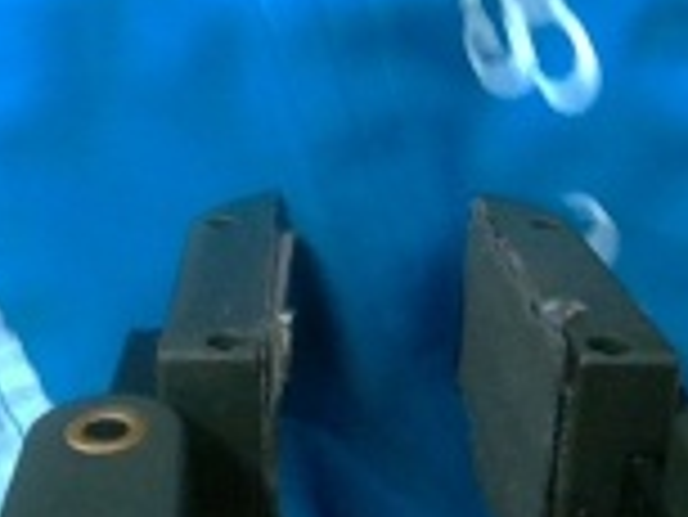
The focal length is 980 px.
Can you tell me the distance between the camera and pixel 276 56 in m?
0.12

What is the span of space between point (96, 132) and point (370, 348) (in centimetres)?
4.4

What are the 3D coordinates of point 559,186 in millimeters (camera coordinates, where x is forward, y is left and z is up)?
(129, -28, 9)

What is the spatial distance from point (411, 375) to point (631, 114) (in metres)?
0.04

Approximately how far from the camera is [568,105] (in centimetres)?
12.9

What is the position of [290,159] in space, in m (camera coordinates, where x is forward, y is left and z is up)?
(0.123, 0.007, 0.012)

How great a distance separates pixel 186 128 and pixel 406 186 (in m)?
0.03

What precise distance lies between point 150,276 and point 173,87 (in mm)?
24

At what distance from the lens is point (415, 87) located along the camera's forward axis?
0.410 feet

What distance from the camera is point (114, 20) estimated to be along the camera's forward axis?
12.1 cm

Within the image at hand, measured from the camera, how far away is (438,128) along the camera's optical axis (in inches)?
4.97

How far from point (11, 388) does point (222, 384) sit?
6.2cm

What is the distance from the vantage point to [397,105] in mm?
124

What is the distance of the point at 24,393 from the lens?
4.83 inches

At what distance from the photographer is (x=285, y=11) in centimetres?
12.2

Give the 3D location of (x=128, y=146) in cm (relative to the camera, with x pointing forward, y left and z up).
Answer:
(12.2, 2.7, 1.4)

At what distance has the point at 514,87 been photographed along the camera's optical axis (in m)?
0.13
